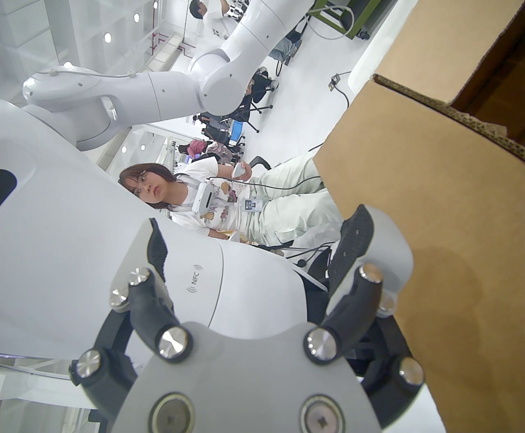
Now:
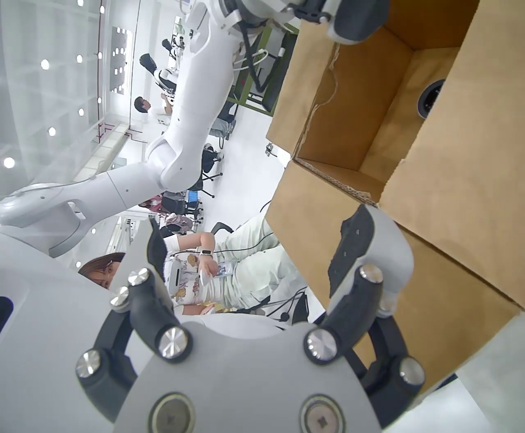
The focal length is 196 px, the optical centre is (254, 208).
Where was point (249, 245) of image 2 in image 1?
[284, 186]
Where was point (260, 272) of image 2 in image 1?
[289, 216]
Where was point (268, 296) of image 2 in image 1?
[291, 240]
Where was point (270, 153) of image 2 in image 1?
[334, 87]
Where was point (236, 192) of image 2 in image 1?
[282, 130]
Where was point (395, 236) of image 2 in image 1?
on the gripper
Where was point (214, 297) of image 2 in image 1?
[239, 228]
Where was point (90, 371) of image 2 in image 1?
on the gripper
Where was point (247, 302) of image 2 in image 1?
[269, 240]
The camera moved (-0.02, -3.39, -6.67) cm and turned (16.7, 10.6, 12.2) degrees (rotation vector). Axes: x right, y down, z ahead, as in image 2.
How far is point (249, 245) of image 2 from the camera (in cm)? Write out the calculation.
Match in image 1: (284, 186)
Lens distortion: small
Without the rotation = (284, 186) rotated by (-16.7, -10.6, -12.2) degrees = (248, 241)
Disparity in y = 241 - 245 = -4 px, too small to triangulate
Depth by eye ≈ 100.1 cm
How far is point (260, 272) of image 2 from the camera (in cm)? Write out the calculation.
Match in image 1: (289, 216)
Lens distortion: small
Without the rotation = (289, 216) rotated by (-16.7, -10.6, -12.2) degrees = (260, 271)
Disparity in y = 271 - 272 = -1 px, too small to triangulate
Depth by eye ≈ 87.1 cm
